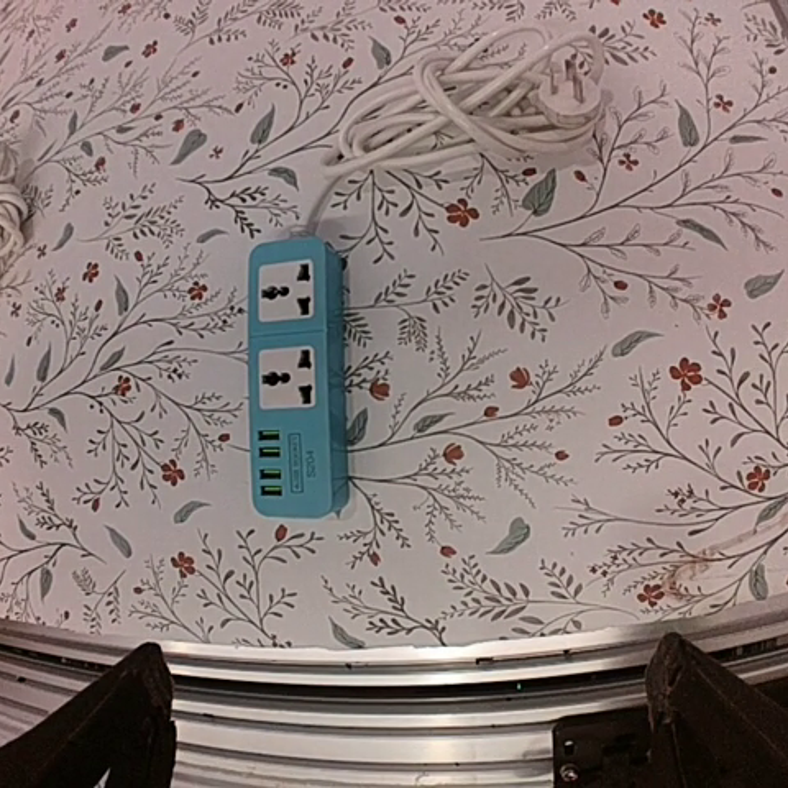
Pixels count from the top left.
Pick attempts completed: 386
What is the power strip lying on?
A floral-patterned surface
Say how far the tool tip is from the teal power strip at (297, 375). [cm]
23.0
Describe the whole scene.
A teal power strip with two white sockets and four USB ports lies on a white surface printed with leafy stems and red flowers. Its white cord is bundled above it, and part of another white bundle shows at the left edge. Silvery metal rails run along the bottom, with dark gripper fingers in the lower corners.
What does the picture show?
A teal power strip with a bundled white cord lies on a floral-patterned surface, seen from above a gripper.
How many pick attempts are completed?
386 pick attempts are completed.
